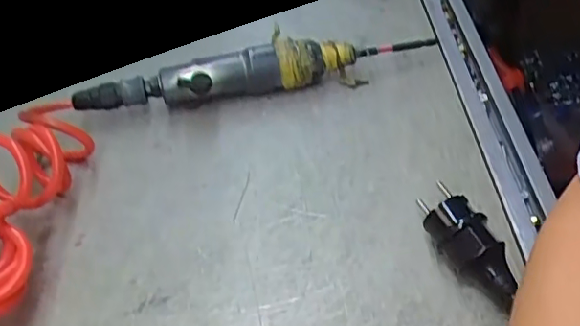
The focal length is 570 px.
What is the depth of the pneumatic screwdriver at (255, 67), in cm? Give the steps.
Edges: (119, 81), (434, 44)
Physical span parallel to the image plane ~ 28.3 cm
Apparent span = sqrt((434 - 119)**2 + (81 - 44)**2) = 317 px
Depth = focal length * physical span / apparent span = 570 * 28.3 / 317 = 50.9 cm
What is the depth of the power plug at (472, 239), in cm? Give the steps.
Edges: (436, 183), (515, 293)
Physical span parallel to the image plane ~ 9.0 cm
Apparent span = sqrt((515 - 436)**2 + (293 - 183)**2) = 135 px
Depth = focal length * physical span / apparent span = 570 * 9.0 / 135 = 38.0 cm
